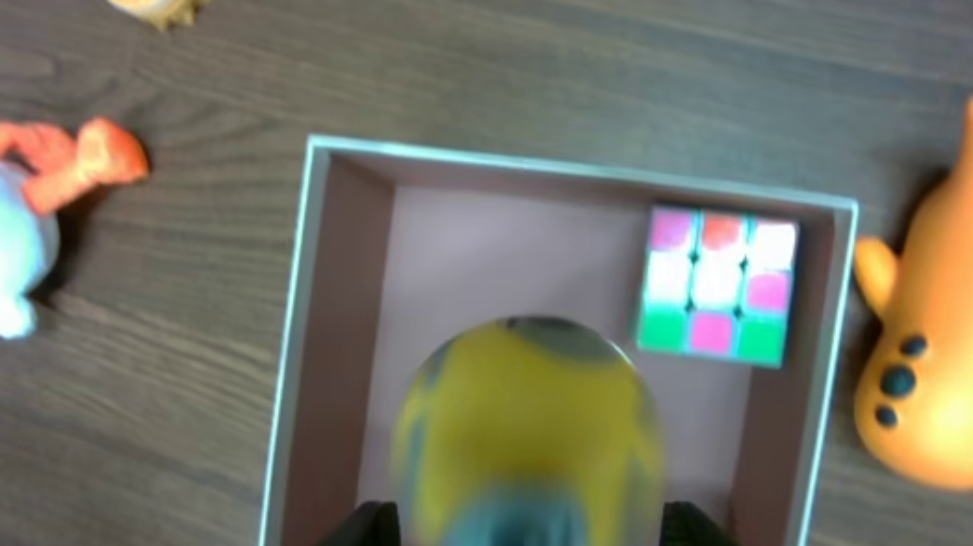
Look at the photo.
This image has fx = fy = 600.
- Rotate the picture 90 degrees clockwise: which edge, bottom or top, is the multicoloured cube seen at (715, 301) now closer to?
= bottom
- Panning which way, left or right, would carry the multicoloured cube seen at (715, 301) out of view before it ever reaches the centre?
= left
